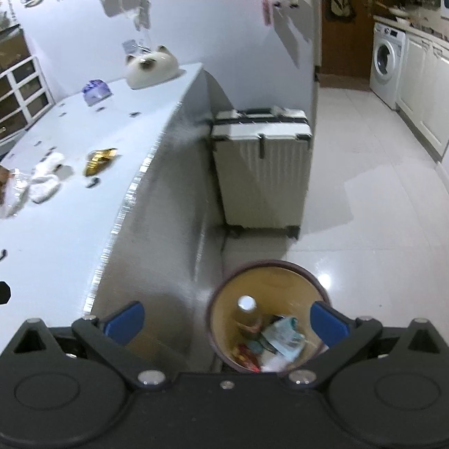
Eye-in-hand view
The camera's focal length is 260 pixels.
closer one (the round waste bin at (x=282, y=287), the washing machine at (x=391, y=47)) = the round waste bin
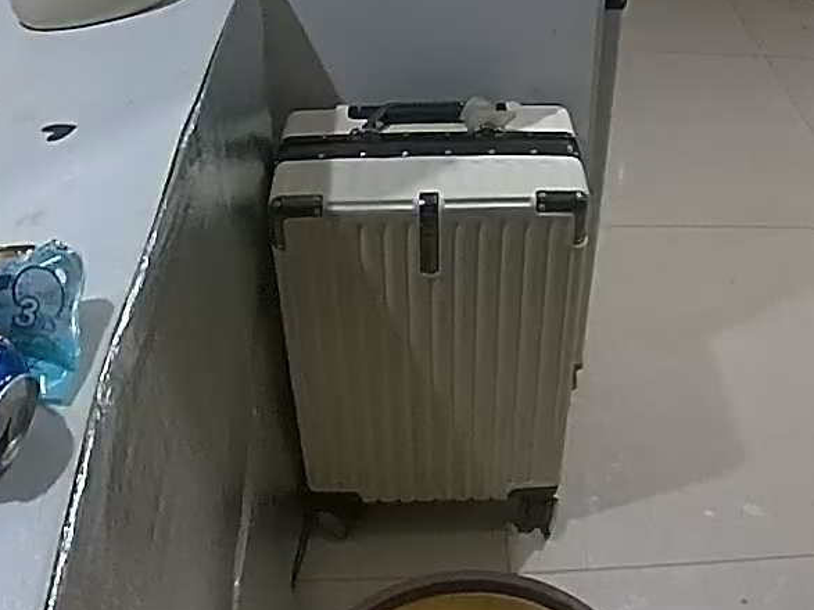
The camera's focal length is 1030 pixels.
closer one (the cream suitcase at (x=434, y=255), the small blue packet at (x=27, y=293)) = the small blue packet
